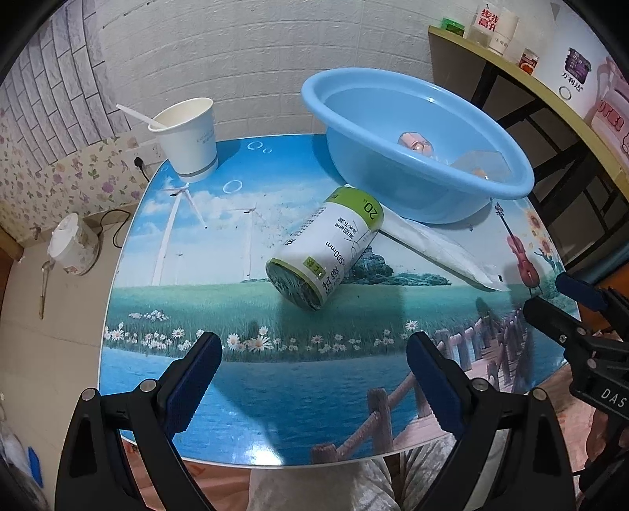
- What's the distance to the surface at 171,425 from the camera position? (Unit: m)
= 0.056
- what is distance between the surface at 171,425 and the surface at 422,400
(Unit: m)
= 0.164
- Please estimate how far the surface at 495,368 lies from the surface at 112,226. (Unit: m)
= 1.348
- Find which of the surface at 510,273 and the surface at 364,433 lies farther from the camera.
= surface at 510,273
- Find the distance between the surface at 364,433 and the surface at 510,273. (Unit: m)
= 0.226
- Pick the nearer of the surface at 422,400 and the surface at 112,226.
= surface at 422,400
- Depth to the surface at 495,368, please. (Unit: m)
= 0.157
